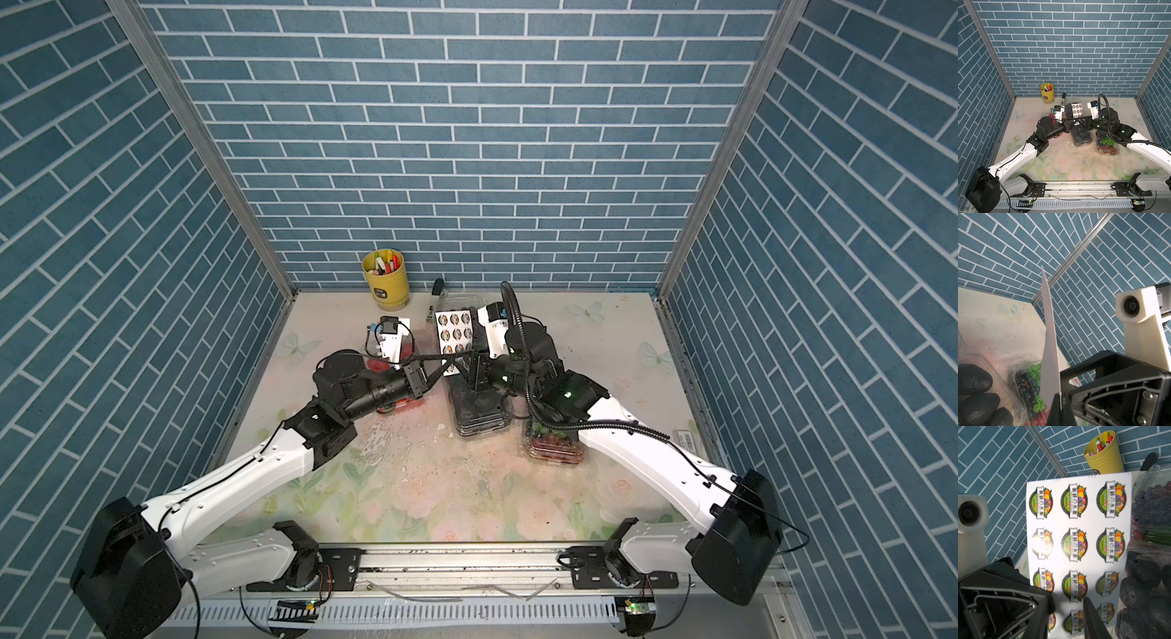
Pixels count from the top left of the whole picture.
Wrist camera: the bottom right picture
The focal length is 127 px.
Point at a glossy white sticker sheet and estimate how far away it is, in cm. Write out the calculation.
Pixel: (1077, 540)
Edge pixels: (1028, 557), (1126, 554)
Apparent size = √((1126 - 1028)² + (557 - 554)²) = 98 px
Real size ≈ 6.9 cm
Distance = focal length × real size / apparent size = 127 × 6.9 / 98 = 8.9 cm
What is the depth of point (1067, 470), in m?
0.76
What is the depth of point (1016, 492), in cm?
64.1
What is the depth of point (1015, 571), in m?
0.12
